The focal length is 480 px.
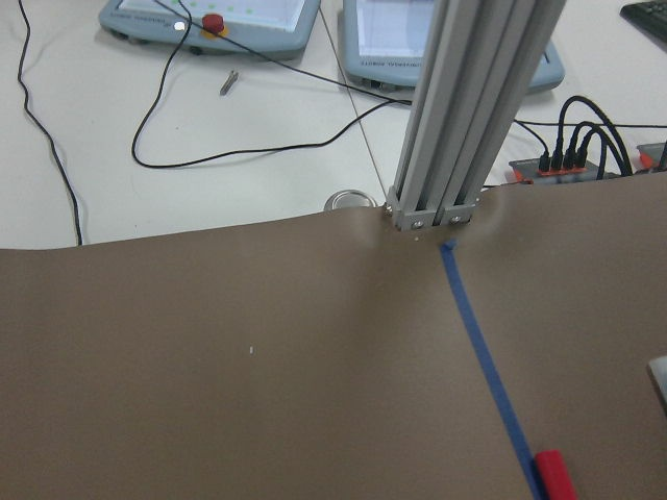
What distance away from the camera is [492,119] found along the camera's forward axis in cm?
31.6

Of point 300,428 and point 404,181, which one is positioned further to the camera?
point 404,181

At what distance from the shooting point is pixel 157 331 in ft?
1.124

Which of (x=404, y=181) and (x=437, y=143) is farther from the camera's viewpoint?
(x=404, y=181)

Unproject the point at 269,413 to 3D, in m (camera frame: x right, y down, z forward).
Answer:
(-0.042, 0.105, 0.316)

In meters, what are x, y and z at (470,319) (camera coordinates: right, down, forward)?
(0.102, 0.050, 0.361)

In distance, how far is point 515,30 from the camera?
0.262 metres

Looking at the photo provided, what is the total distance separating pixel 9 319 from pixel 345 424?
0.808ft

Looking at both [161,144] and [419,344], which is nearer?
[419,344]

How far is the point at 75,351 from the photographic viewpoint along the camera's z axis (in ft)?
1.086

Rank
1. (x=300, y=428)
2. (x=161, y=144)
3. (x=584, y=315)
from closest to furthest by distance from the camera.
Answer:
(x=300, y=428) < (x=584, y=315) < (x=161, y=144)

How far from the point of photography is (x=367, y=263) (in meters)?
0.382

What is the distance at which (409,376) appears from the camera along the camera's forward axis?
1.098 feet

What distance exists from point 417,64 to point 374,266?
385mm

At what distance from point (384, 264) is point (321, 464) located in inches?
6.09

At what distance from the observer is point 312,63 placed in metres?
0.693

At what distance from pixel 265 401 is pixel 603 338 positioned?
25.2cm

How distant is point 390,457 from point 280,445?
7.0 centimetres

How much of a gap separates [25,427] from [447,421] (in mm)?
270

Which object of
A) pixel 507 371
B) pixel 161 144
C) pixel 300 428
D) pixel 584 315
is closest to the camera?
pixel 300 428

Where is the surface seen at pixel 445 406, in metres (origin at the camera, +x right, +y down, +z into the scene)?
(0.075, 0.104, 0.325)

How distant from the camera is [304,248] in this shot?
38.7cm

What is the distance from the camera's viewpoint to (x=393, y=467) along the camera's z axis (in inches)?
11.90
